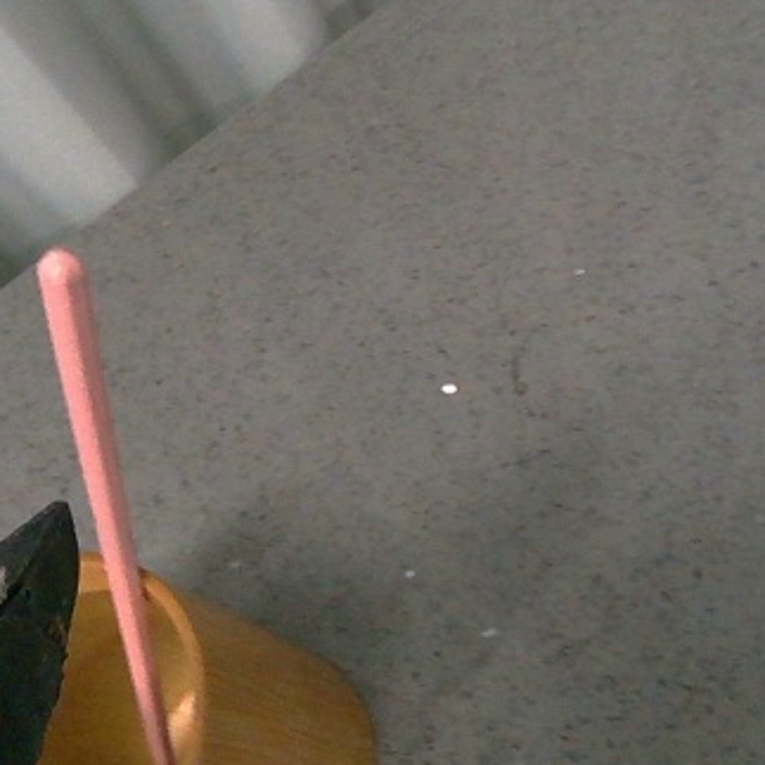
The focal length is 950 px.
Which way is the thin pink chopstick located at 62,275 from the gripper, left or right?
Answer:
left
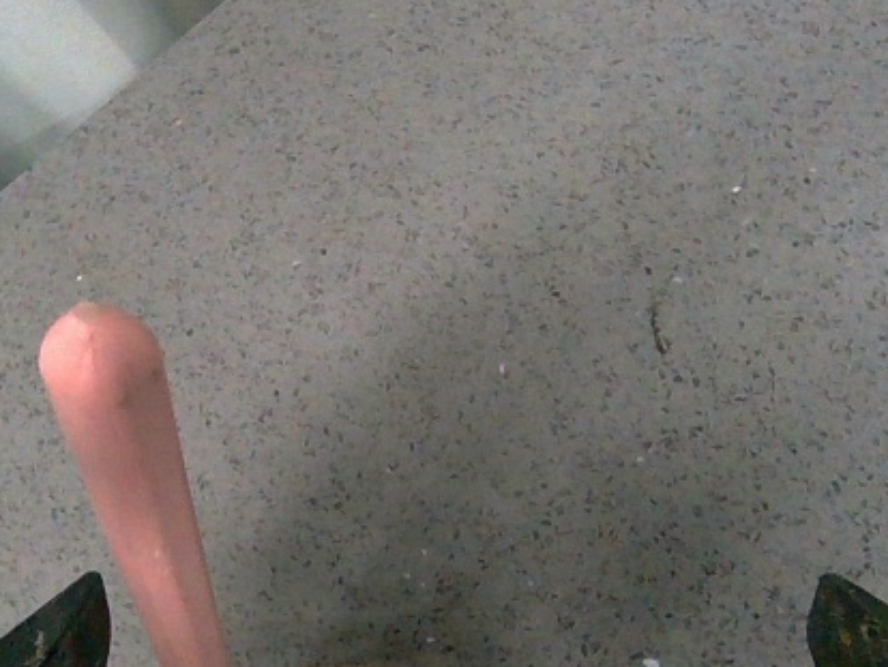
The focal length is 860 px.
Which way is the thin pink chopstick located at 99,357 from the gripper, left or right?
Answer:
left
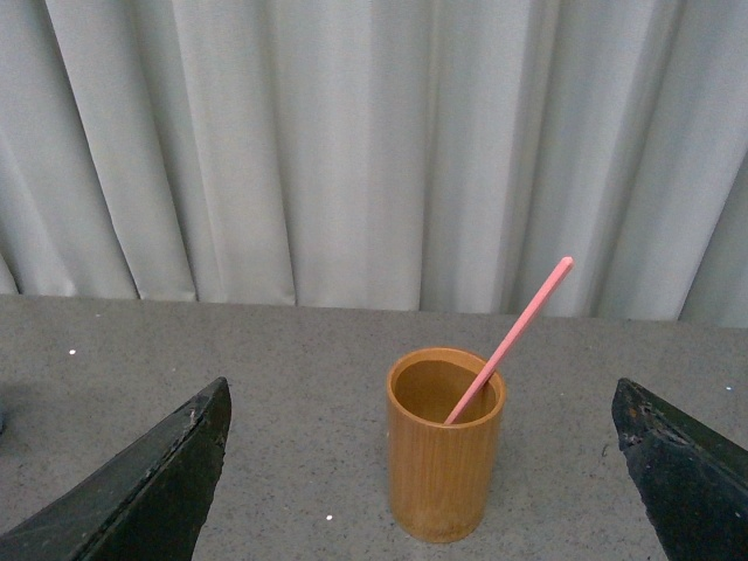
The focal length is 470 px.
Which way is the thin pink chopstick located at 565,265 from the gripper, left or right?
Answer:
right
